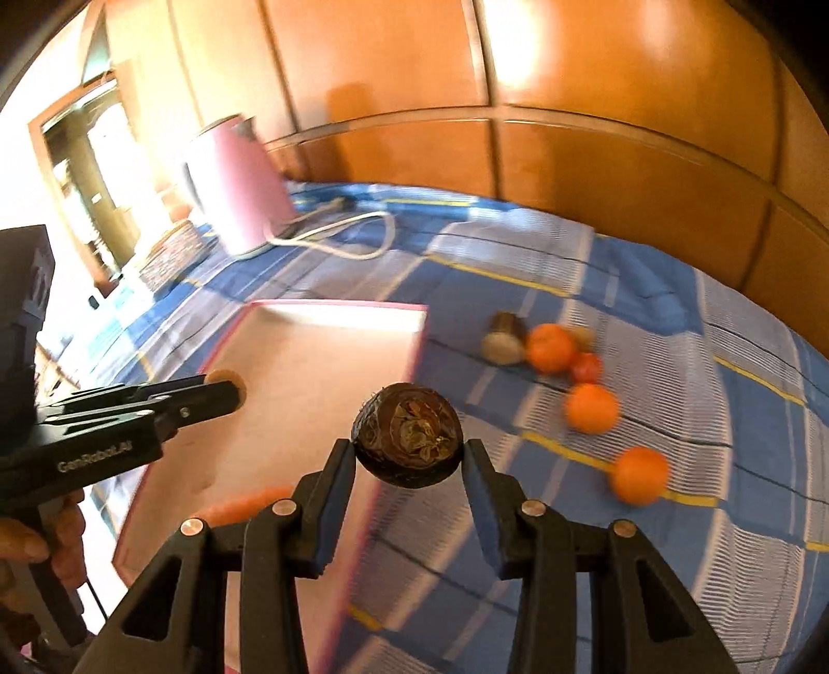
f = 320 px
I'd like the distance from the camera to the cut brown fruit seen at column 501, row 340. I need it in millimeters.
226 mm

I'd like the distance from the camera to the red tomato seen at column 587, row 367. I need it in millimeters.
203 mm

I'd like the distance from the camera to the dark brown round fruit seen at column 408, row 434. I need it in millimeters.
114 mm

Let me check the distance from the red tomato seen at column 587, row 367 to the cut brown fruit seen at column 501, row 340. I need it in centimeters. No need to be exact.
7 cm

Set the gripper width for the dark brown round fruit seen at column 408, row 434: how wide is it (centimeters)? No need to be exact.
4 cm

